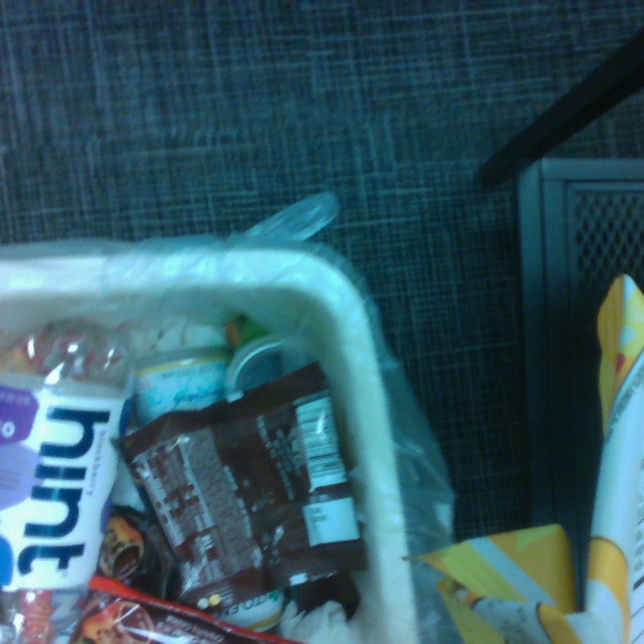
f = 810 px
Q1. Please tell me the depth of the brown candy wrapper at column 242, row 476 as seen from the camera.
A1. About 39.8 centimetres

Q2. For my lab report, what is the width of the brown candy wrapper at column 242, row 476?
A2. About 9.3 centimetres

